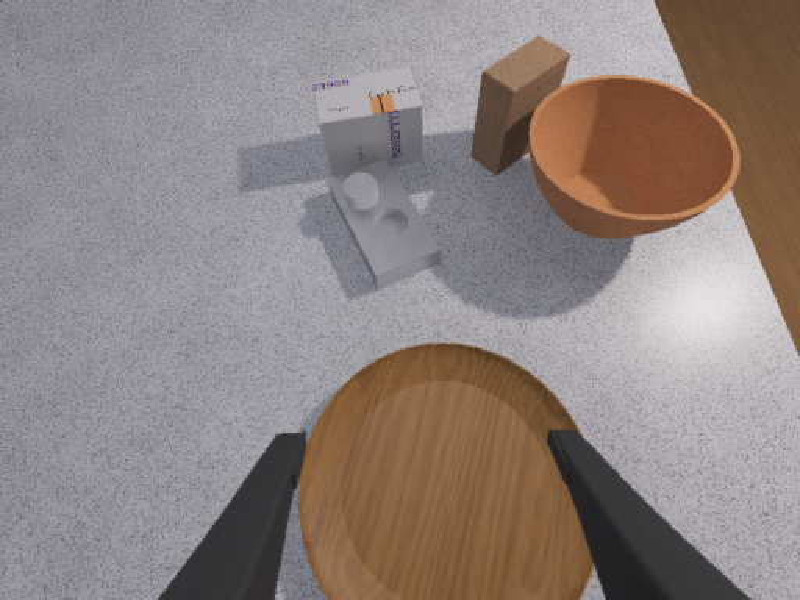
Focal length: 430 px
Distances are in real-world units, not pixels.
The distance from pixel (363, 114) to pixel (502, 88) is 10.8 cm.
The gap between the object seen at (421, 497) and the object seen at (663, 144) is 10.8 cm.
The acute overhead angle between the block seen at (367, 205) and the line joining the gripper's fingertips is 66°.
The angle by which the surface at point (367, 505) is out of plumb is 90°.
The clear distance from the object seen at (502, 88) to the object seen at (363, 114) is 4.5 cm.
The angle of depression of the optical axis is 63°.
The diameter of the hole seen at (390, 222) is 2.8 cm.
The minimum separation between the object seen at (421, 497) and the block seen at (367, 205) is 5.8 cm.
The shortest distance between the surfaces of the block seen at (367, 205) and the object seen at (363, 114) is 0.7 cm.
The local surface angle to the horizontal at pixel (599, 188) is 0°.
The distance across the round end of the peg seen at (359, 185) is 2.8 cm.
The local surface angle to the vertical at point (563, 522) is 67°.
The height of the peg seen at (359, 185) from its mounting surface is 1.4 cm.
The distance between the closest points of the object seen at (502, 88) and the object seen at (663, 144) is 0.9 cm.
